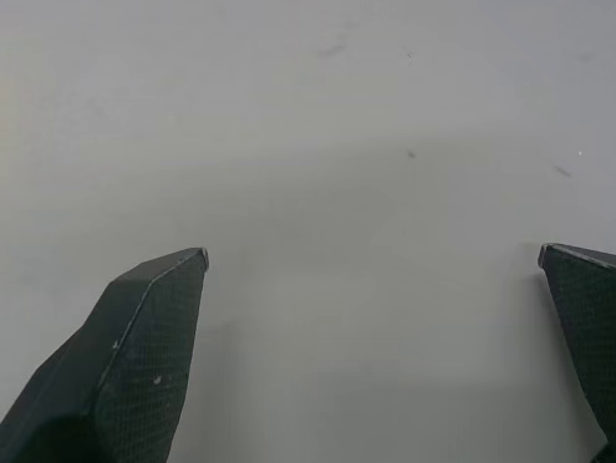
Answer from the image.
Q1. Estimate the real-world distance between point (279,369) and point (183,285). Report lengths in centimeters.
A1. roughly 3.1 cm

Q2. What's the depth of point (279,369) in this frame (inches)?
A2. Its depth is about 4.1 in.

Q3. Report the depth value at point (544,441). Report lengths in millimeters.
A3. Close to 89 mm.

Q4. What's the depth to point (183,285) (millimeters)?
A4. 88 mm.

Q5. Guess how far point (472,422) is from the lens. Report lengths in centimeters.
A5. It's 9.3 cm away.

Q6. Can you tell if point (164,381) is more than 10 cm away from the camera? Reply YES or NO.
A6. NO

